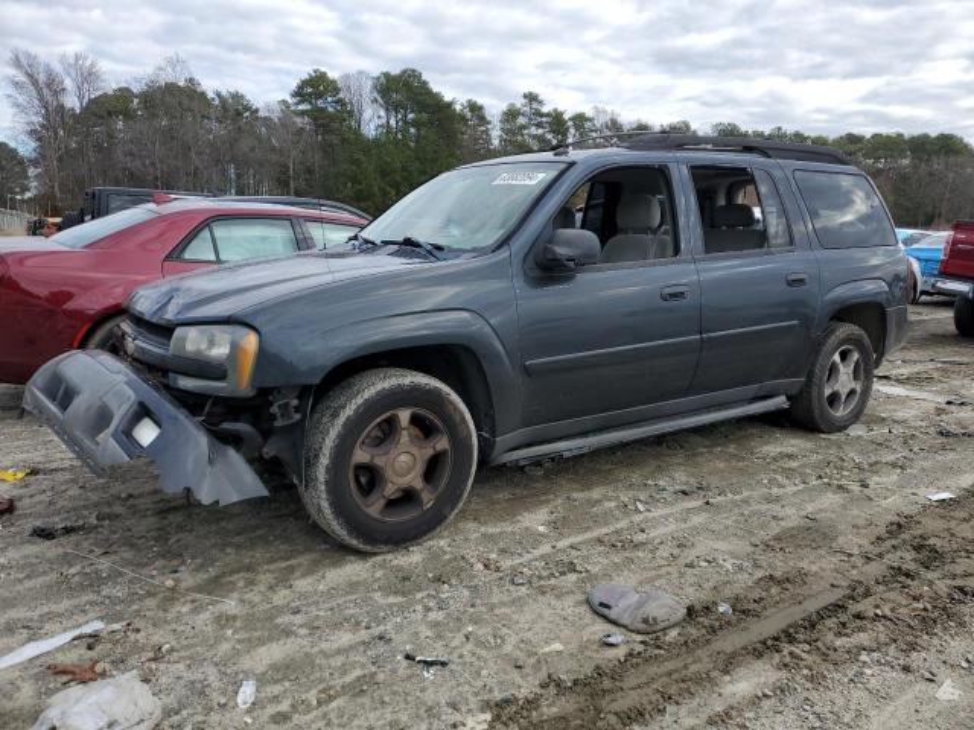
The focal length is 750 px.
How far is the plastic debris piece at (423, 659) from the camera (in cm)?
261.3
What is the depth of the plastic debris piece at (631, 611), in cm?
297.1
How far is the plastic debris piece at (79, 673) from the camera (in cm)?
251.4
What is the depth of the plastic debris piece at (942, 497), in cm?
427.7
